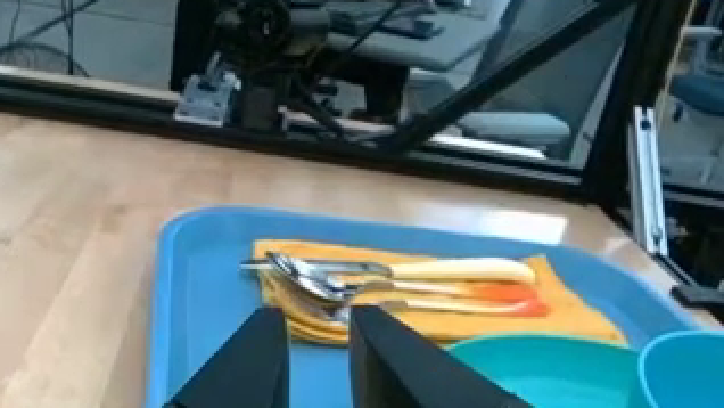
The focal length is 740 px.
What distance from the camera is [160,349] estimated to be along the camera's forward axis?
1.187 feet

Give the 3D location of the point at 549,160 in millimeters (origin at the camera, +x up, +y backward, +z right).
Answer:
(47, -846, 200)

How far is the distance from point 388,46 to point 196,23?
33.8 cm

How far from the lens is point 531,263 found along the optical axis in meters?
0.58

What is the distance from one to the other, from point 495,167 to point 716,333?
446 mm

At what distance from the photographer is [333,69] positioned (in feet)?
3.38

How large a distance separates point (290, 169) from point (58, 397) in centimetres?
40.3

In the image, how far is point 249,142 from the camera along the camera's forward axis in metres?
0.73

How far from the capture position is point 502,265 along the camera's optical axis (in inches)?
21.44

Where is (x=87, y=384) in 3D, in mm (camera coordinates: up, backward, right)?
(-91, -356, -139)

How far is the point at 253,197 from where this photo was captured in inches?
24.75

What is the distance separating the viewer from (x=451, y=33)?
4.283 feet

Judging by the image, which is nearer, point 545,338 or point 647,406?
point 647,406

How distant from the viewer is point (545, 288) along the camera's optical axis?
0.55m

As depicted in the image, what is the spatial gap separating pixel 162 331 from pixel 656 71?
57.8cm

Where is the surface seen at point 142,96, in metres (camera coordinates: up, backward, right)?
(0.117, -0.779, -0.241)

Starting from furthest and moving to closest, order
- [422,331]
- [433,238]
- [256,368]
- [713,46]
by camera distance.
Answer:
[713,46] > [433,238] > [422,331] > [256,368]

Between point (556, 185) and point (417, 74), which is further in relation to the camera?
point (417, 74)

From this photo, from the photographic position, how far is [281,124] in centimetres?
76.3

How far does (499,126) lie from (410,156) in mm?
957

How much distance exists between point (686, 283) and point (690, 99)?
11.573ft

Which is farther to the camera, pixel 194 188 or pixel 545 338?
pixel 194 188

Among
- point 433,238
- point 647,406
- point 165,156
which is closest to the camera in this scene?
point 647,406
